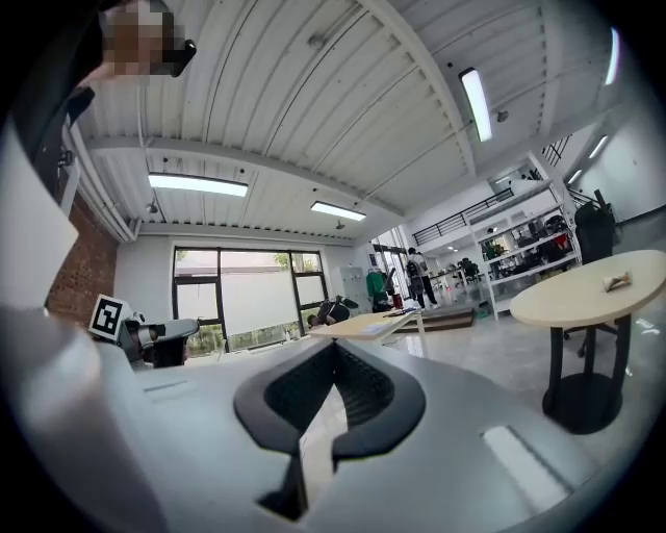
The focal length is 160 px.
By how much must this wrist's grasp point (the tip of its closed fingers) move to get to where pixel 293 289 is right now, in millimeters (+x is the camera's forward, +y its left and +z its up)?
(3581, 1066, -598)

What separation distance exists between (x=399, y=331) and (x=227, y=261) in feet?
13.400

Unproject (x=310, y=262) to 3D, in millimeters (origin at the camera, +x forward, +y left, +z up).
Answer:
(4270, 762, 6)

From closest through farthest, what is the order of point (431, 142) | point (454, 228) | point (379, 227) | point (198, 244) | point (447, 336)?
1. point (431, 142)
2. point (447, 336)
3. point (198, 244)
4. point (379, 227)
5. point (454, 228)

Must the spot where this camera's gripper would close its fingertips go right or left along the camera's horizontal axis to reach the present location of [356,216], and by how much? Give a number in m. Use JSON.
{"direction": "right", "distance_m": 0.350}

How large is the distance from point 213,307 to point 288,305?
1605mm

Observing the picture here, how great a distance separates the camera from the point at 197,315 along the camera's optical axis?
89.32 inches

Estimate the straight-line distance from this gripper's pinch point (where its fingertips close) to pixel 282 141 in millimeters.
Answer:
2107

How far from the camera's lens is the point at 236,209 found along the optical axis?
2.399 metres

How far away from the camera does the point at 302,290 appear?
12.587 ft

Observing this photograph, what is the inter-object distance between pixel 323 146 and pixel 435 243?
5214 mm

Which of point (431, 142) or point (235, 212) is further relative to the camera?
point (235, 212)

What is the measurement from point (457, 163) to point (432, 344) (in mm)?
3259

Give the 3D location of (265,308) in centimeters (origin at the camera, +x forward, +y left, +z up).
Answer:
(316.5, 157.6, -99.3)

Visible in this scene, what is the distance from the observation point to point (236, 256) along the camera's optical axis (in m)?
3.090

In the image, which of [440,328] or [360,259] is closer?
[440,328]

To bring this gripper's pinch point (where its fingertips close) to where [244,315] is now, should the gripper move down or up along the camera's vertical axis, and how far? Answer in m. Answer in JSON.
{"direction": "down", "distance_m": 1.024}

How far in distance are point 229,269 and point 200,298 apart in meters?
0.831

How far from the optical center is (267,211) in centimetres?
270.9

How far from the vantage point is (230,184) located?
4.841 ft

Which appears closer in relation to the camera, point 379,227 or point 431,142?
point 431,142

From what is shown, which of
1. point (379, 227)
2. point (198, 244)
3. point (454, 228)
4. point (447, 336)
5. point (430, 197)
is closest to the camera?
point (447, 336)

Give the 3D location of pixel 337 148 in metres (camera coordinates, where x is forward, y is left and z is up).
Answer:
(1.763, 0.009, 1.481)

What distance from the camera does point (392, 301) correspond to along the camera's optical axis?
502.3 cm

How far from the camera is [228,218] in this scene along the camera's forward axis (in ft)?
8.278

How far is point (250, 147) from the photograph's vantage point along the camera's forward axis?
4.677ft

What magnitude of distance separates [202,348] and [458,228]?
25.287 feet
